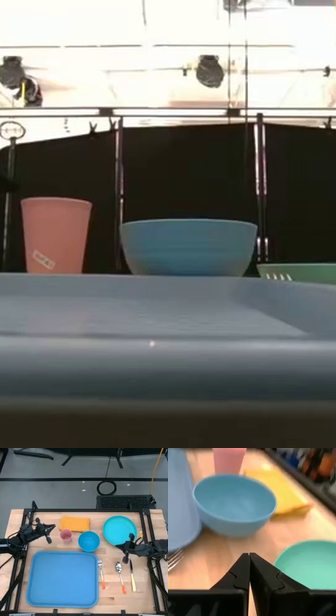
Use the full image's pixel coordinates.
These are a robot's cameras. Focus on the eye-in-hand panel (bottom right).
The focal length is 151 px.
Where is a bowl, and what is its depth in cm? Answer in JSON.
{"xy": [233, 503], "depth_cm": 32.6}
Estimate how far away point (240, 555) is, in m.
0.269
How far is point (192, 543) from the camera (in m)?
0.272
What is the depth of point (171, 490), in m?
0.376
